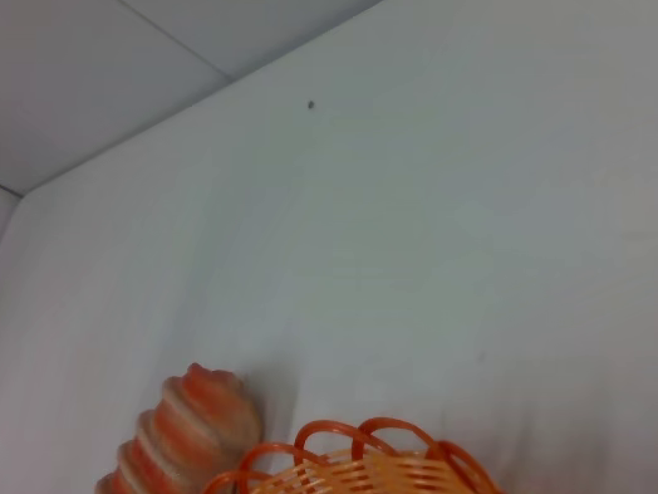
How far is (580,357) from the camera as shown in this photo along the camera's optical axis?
241mm

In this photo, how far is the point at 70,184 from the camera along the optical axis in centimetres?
73.9

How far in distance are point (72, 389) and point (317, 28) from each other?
29.2 cm

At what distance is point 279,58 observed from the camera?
511mm

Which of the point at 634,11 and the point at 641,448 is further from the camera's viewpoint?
the point at 634,11

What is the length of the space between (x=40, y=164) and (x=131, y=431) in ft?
1.352

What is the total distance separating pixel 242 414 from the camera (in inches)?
13.03

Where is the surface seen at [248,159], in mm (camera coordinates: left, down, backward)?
(51, -55, -479)

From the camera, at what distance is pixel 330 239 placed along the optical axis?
372 millimetres

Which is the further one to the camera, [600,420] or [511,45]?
[511,45]

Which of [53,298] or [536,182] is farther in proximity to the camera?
[53,298]

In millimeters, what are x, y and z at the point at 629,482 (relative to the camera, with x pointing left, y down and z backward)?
(-84, 66, -212)

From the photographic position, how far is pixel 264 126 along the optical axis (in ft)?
1.578

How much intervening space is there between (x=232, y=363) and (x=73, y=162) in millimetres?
429

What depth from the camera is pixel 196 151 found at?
0.544m

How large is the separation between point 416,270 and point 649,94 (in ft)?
0.362

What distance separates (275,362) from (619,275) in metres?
0.175

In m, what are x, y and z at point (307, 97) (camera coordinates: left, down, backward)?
(0.013, -0.089, -0.455)

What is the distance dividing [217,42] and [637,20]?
30.4 centimetres

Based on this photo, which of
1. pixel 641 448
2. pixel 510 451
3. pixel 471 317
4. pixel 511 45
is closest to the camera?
pixel 641 448

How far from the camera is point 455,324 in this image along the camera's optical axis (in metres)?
0.287

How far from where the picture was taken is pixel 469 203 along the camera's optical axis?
310mm

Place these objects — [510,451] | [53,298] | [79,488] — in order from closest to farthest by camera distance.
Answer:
[510,451], [79,488], [53,298]
